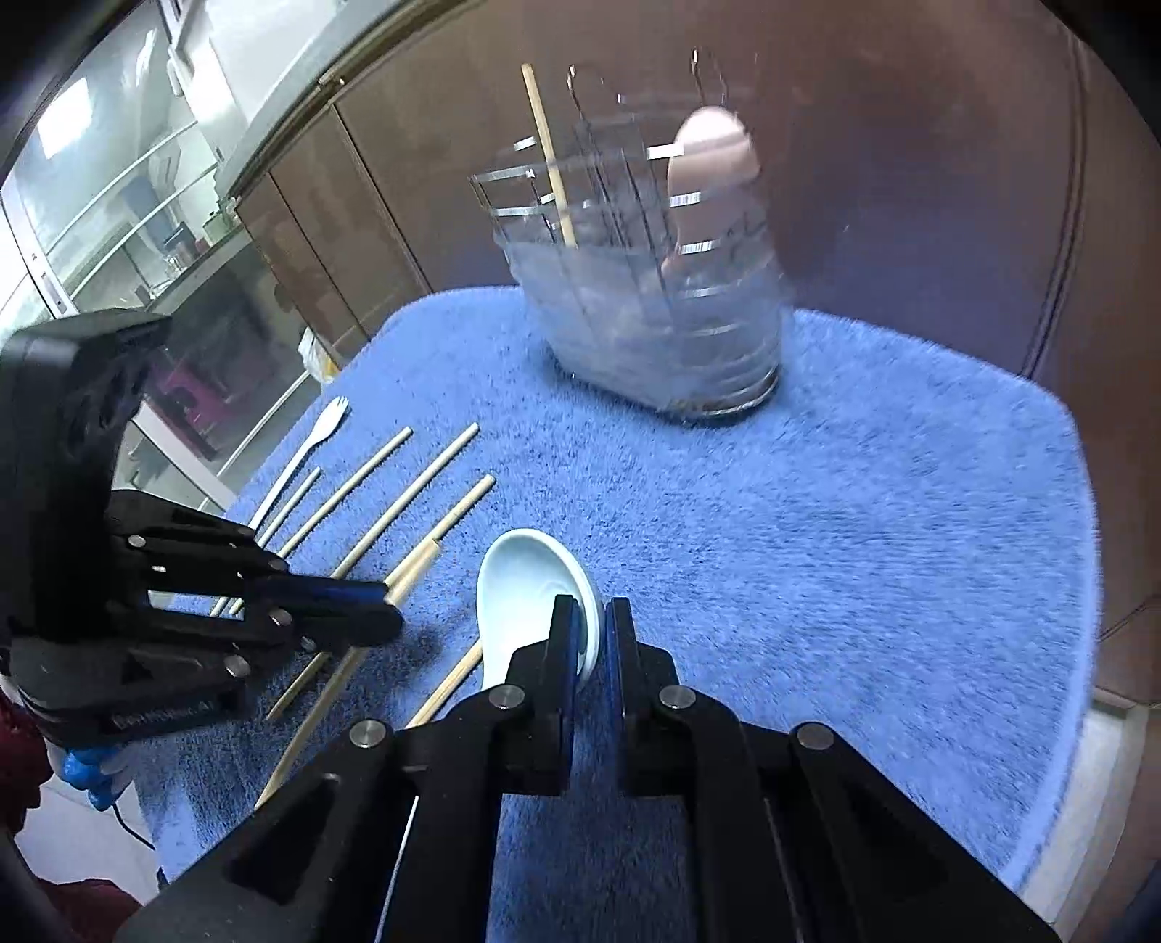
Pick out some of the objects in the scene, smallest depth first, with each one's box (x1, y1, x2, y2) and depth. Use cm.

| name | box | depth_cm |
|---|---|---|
| blue towel | [138, 289, 1100, 941] | 14.9 |
| metal wire basket | [471, 102, 790, 419] | 17.5 |

